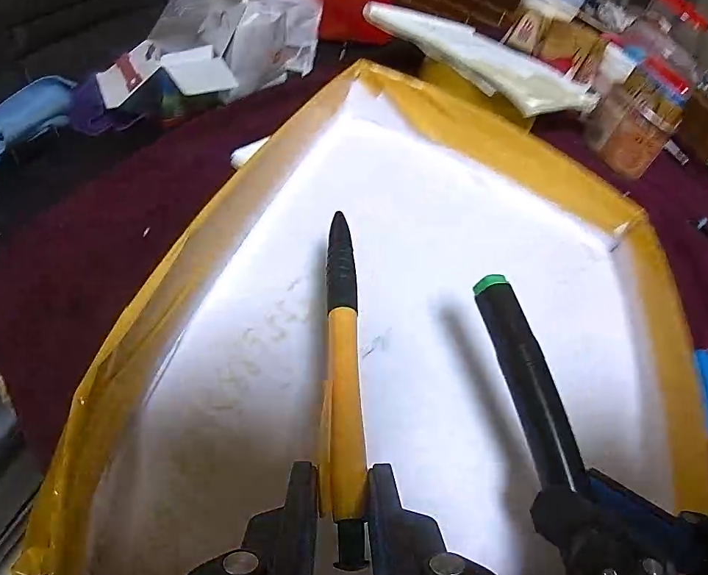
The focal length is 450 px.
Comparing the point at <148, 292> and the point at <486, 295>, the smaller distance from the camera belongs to the point at <148, 292>.
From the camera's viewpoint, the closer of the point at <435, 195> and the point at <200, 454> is the point at <200, 454>.
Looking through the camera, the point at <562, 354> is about 210 mm away.
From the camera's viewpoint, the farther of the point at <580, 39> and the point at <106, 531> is the point at <580, 39>.
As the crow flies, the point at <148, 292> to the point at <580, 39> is 494 mm.
